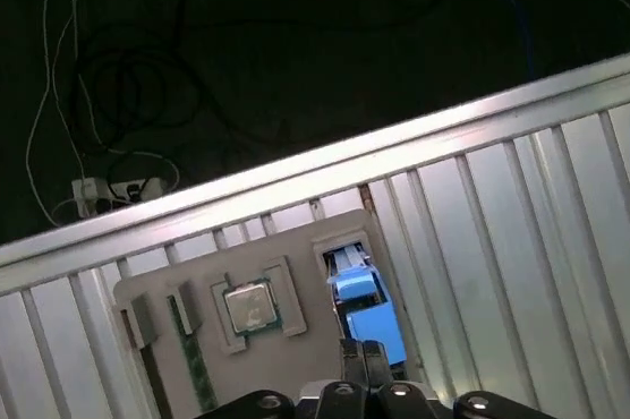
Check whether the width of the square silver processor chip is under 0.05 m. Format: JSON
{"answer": true}
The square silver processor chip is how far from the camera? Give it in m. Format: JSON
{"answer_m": 0.331}
